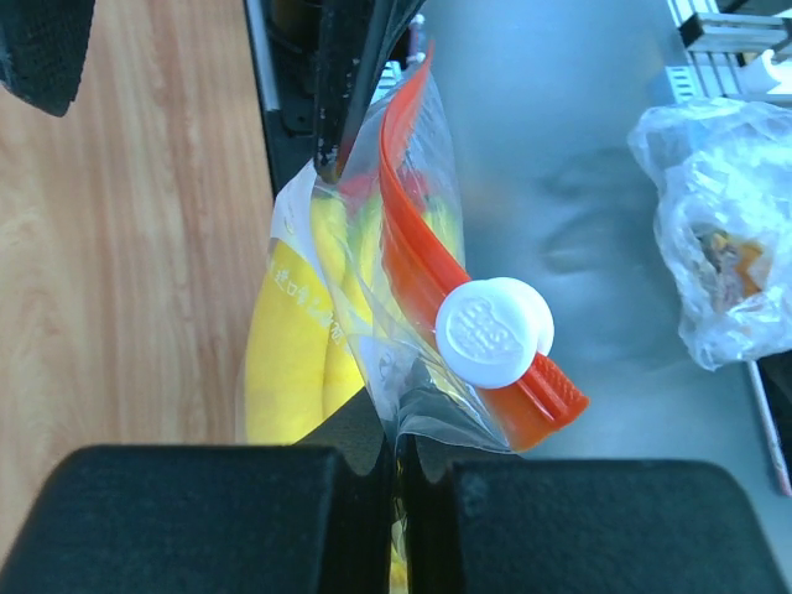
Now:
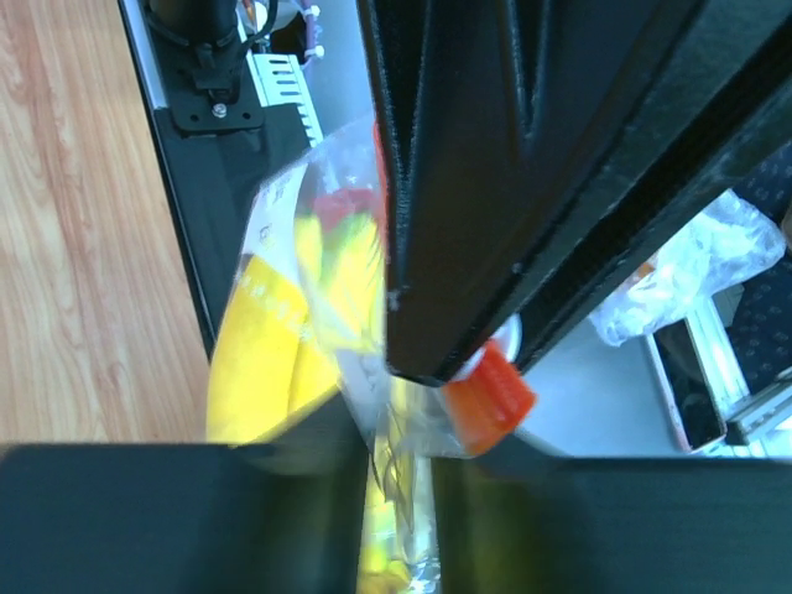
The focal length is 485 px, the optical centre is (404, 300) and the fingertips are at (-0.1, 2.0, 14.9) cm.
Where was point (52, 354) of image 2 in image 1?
[166, 324]
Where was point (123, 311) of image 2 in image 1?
[226, 290]
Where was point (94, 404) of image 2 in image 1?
[196, 371]
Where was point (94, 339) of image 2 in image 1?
[201, 313]
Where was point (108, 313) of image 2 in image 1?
[214, 291]
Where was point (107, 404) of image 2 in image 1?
[206, 372]
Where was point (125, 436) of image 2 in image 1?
[218, 401]
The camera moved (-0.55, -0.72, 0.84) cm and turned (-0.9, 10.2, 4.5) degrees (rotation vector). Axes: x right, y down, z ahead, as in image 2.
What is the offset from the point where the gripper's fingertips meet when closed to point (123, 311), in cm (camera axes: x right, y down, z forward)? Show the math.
In image 1: (226, 290)
Lens distortion: small
With the camera's turn undone = (226, 290) rotated by (0.9, -10.2, -4.5) degrees = (119, 300)
Disparity in y = 300 − 311 = -11 px
Pixels from centre = 300 − 300 = 0 px
Depth = (focal length × move down − pixels from centre × move ahead) / disparity = (485 × (-0.72) − 0 × 0.84) / (-11) = (-349.2 − 0) / (-11) = -349.2 / (-11) = 31.7 cm
Right of the camera ≈ -18.6 cm
Down from the camera ≈ 0.7 cm
Offset = (right, down, depth) − fingertips = (-18.6, 0.7, 31.7) − (-0.1, 2.0, 14.9) = (-18.5, -1.3, 16.8) cm
If I closed now, would that point be between the fingertips? no
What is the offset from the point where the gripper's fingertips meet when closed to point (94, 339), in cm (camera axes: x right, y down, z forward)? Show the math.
In image 1: (201, 313)
Lens distortion: small
With the camera's turn undone = (201, 313) rotated by (0.9, -10.2, -4.5) degrees = (92, 327)
Disparity in y = 327 − 339 = -12 px
Pixels from centre = 327 − 300 = 27 px
Depth = (focal length × move down − pixels from centre × move ahead) / disparity = (485 × (-0.72) − 27 × 0.84) / (-12) = (-349.2 − 22.68) / (-12) = -371.88 / (-12) = 31.0 cm
Right of the camera ≈ -20.1 cm
Down from the camera ≈ 2.5 cm
Offset = (right, down, depth) − fingertips = (-20.1, 2.5, 31.0) − (-0.1, 2.0, 14.9) = (-20.0, 0.5, 16.1) cm
If I closed now, would that point be between the fingertips? no
